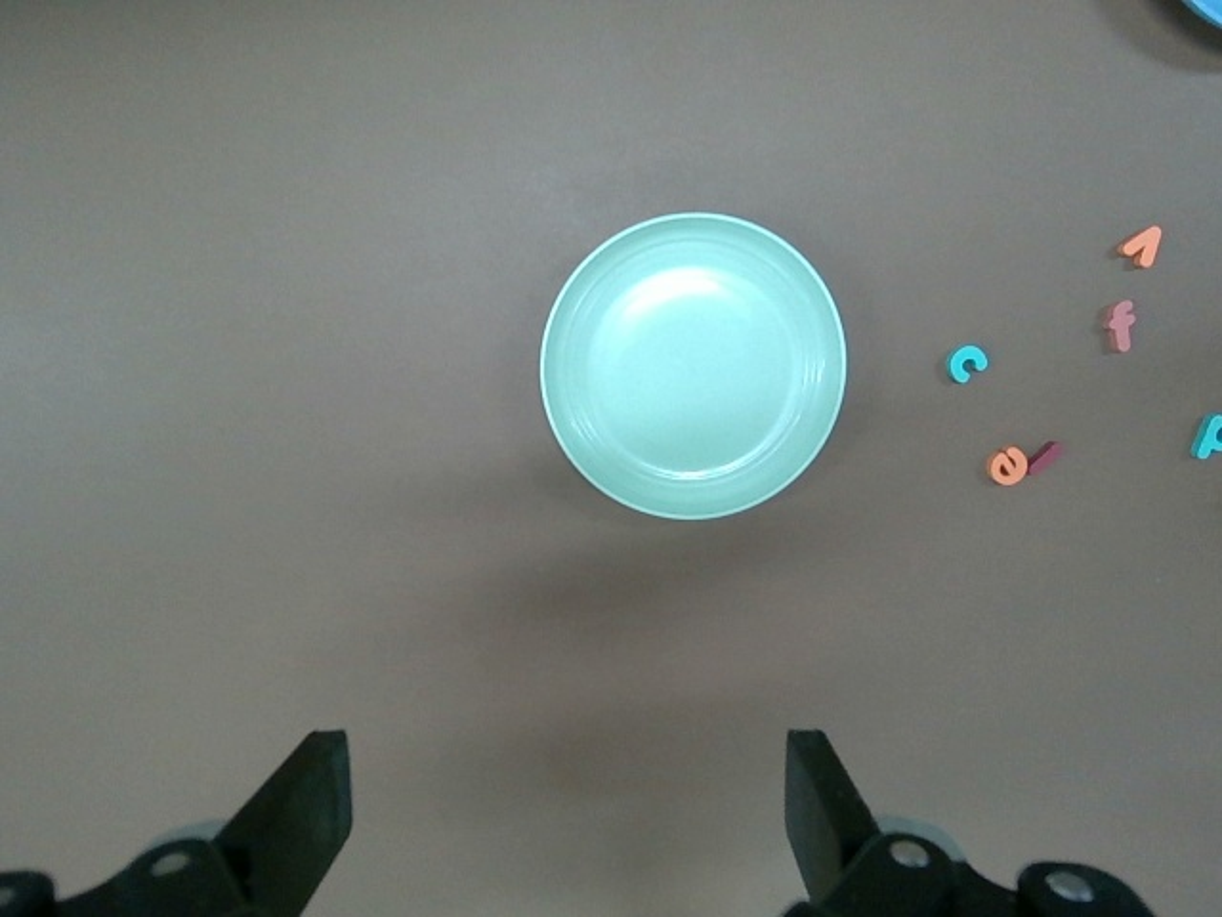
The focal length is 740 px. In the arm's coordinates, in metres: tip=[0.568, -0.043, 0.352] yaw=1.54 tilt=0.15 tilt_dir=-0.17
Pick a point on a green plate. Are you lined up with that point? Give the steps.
Green plate: at (690, 365)
Going straight down, the gripper lands at: (611, 440)
Offset right in the picture ~ 0.054 m
Offset up in the picture ~ 0.048 m
Picture right, in the arm's axes = (cos(yaw), sin(yaw)) = (cos(1.54), sin(1.54)) = (0.031, 1.000)
Picture up, in the arm's axes = (-sin(yaw), cos(yaw)) = (-1.000, 0.031)
Move = offset right * picture right + offset up * picture up = 0.054 * (0.031, 1.000) + 0.048 * (-1.000, 0.031) = (-0.046, 0.055) m
Goal = tip + move = (0.568, -0.043) + (-0.046, 0.055) = (0.522, 0.012) m
Length of the move = sqrt((-0.046)**2 + 0.055**2) = 0.072 m
Lined up (within 0.02 m)? 0.072 >= 0.02, so no
